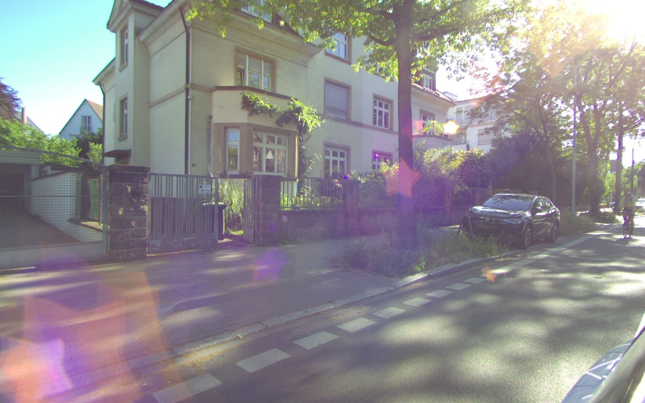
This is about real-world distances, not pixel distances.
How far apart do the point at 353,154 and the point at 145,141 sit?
33.9 feet

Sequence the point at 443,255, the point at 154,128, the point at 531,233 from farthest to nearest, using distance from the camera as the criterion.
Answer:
the point at 154,128, the point at 531,233, the point at 443,255

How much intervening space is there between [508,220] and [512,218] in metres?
0.15

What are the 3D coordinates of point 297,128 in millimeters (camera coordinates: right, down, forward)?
(-1097, -3016, 15217)

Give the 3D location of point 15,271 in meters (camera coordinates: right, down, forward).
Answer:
(-5.10, 1.12, 5.78)

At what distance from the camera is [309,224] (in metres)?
10.3

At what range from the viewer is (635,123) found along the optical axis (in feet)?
111

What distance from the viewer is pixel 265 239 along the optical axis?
924cm

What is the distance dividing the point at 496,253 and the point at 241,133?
30.3ft

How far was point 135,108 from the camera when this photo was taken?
15.5 meters

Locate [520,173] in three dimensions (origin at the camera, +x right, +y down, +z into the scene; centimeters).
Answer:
(1453, -200, 2669)

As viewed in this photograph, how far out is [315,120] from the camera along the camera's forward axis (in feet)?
52.1

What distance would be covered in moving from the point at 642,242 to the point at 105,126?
26.2 m

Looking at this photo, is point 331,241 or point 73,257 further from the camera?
point 331,241

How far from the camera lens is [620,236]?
14226 mm

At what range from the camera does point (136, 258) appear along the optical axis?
6.95 meters

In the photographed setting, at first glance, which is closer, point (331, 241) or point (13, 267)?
point (13, 267)

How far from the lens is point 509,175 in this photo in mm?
26824

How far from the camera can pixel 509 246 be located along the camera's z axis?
10801mm

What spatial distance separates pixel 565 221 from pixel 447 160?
26.2 feet

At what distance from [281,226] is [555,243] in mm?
9248

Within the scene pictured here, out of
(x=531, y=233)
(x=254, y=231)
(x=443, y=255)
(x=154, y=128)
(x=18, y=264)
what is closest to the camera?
(x=18, y=264)

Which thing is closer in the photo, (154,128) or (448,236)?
(448,236)
